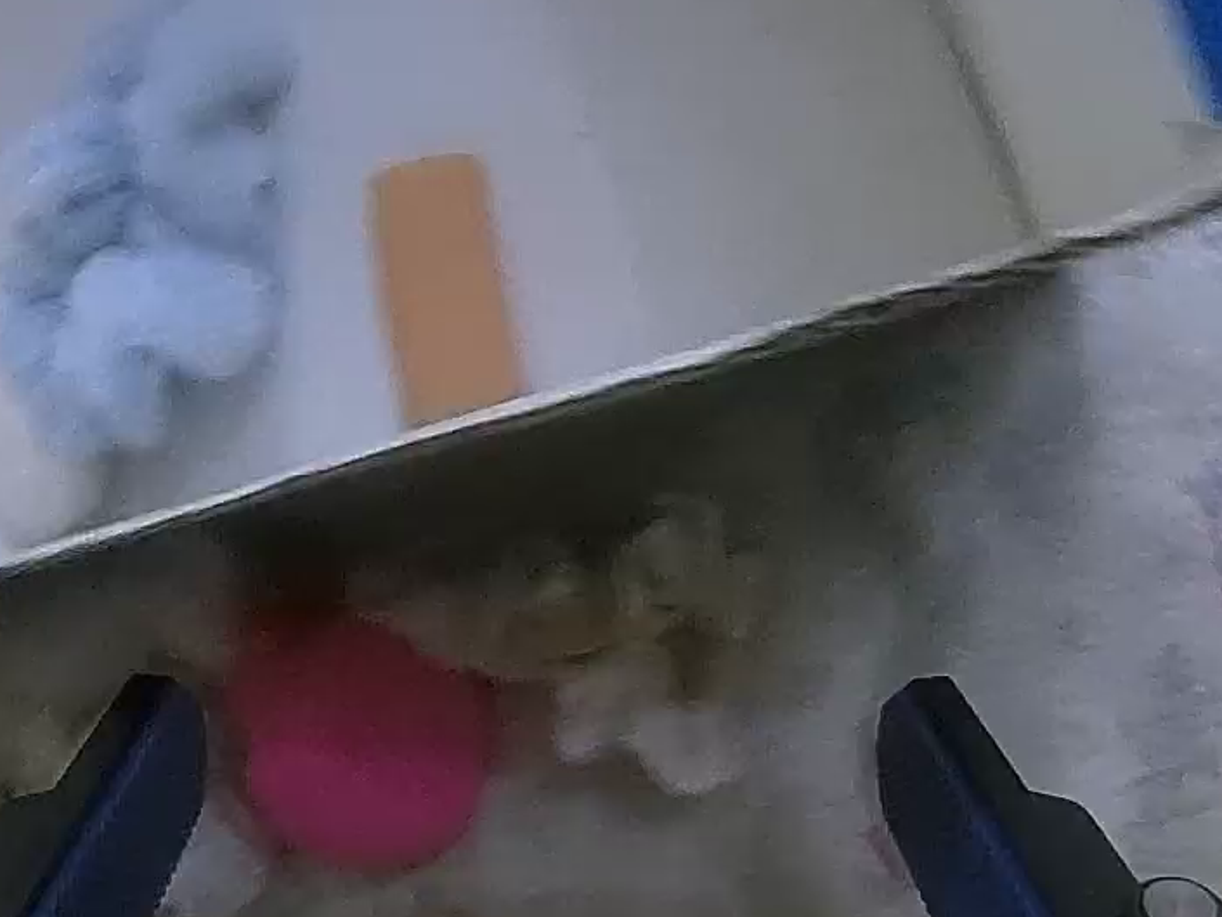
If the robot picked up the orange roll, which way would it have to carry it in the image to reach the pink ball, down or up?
down
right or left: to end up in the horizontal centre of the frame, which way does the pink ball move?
right
